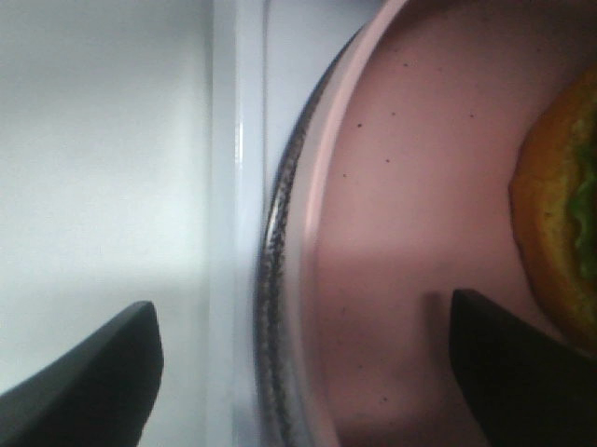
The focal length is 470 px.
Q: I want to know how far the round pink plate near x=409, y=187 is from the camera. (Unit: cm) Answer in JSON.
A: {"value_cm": 14.0}
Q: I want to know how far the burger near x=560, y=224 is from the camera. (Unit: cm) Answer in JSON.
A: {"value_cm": 13.7}
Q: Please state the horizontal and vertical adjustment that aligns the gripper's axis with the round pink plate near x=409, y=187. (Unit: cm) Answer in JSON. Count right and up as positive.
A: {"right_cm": 3.4, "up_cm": 2.7}
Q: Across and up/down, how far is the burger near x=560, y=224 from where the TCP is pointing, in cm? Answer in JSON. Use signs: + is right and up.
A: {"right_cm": 7.6, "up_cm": 1.8}
